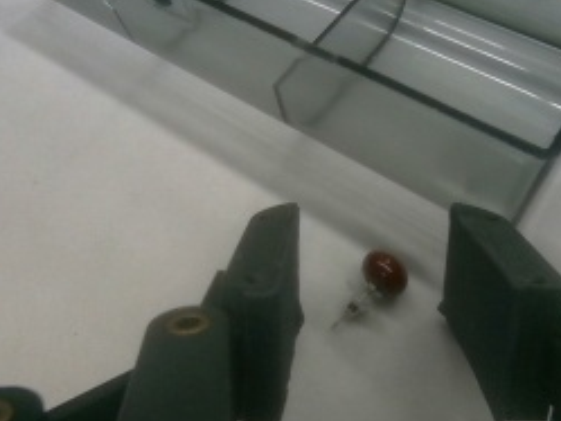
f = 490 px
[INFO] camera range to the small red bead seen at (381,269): 4.4 in
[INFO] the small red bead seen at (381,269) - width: 0.4 in
